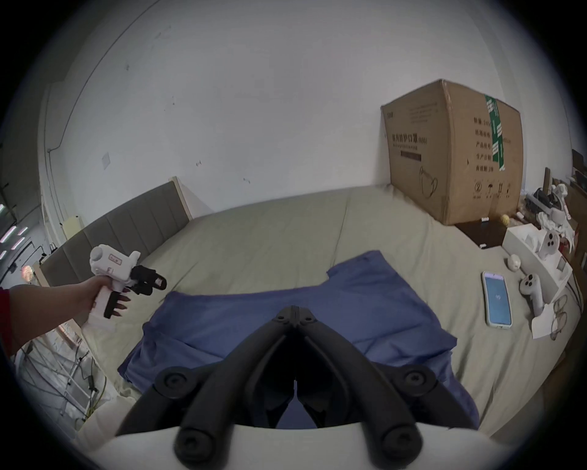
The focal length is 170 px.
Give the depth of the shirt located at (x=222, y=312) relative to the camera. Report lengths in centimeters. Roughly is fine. 36
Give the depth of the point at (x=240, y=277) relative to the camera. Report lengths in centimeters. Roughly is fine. 46
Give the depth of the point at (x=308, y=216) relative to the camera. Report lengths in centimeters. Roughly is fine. 74
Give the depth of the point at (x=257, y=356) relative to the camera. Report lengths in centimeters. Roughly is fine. 6
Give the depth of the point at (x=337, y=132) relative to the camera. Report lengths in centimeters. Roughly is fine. 89
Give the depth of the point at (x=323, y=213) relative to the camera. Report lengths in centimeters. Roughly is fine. 74
